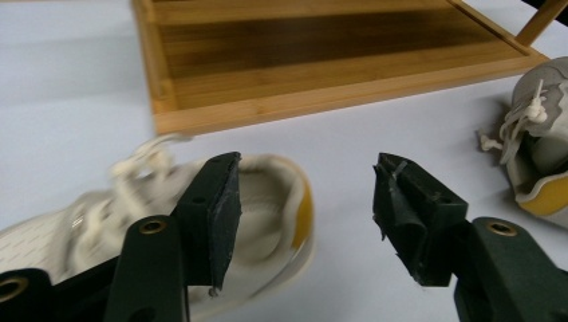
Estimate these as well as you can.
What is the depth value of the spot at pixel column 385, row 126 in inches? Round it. 10
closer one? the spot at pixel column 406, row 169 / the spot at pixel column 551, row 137 spot at pixel column 406, row 169
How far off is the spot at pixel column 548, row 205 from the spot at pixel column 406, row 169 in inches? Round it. 7
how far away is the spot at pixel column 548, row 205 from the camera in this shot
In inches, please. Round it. 8
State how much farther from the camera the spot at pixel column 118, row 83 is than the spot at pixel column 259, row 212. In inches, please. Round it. 3
